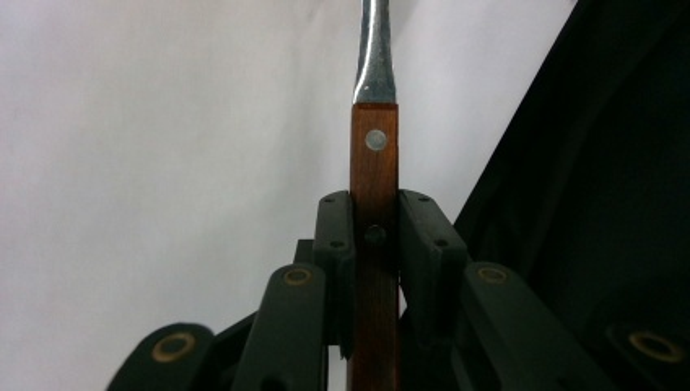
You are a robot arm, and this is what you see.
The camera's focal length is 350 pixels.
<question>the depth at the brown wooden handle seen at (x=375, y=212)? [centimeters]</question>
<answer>9.1 cm</answer>
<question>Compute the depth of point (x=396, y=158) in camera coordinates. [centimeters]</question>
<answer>9.0 cm</answer>
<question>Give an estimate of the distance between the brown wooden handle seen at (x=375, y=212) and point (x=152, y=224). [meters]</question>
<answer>0.087 m</answer>
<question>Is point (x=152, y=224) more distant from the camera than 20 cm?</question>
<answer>Nope</answer>
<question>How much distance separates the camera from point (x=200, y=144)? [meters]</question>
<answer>0.130 m</answer>
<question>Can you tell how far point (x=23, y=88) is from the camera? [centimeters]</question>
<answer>12.4 cm</answer>
